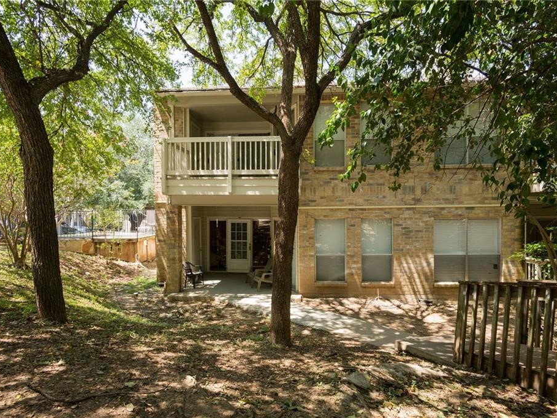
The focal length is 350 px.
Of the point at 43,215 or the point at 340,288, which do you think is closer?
the point at 43,215

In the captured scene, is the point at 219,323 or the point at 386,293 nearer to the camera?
the point at 219,323

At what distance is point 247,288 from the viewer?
11.2 metres

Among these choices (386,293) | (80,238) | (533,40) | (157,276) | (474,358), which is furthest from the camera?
(80,238)

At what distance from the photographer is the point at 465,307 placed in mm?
5174

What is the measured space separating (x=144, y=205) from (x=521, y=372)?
35440 mm

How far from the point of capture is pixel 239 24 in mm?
8270

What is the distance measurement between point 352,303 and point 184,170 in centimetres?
588

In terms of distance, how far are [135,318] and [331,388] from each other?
4.85 m

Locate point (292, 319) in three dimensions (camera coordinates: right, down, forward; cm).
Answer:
(33, 252, 801)

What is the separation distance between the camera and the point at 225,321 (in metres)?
7.89

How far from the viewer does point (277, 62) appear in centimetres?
949

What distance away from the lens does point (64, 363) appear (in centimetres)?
419

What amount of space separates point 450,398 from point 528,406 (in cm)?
89

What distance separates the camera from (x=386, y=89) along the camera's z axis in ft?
13.6

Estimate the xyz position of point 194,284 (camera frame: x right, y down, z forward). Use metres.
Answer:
(-2.65, 2.40, 11.24)

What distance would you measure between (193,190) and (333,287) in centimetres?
477

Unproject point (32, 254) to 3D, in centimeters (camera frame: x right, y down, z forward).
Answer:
(-379, 70, 552)

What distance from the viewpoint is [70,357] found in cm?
439

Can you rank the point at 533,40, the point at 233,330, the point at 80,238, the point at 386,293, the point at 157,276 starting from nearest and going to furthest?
the point at 533,40
the point at 233,330
the point at 386,293
the point at 157,276
the point at 80,238

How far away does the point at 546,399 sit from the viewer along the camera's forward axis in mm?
4153

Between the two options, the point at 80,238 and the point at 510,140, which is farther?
the point at 80,238

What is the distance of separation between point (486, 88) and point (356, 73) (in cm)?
195
